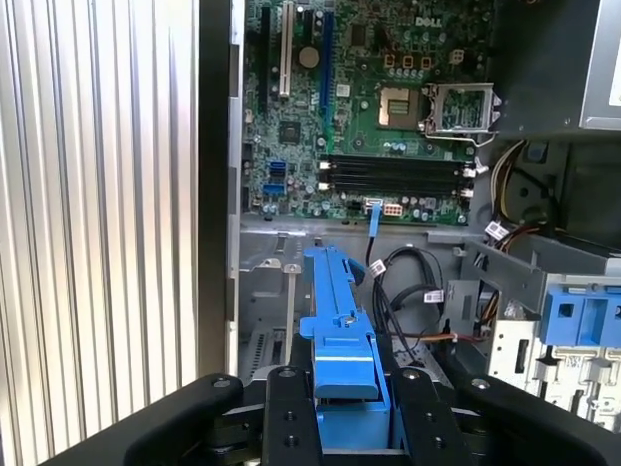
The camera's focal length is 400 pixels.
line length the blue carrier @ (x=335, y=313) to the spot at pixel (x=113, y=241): 36 cm
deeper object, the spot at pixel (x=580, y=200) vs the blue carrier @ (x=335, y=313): The spot at pixel (x=580, y=200)
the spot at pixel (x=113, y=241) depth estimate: 44 cm
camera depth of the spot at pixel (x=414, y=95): 40 cm
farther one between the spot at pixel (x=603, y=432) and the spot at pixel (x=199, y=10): The spot at pixel (x=199, y=10)
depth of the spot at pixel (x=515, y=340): 30 cm
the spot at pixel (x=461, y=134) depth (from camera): 40 cm
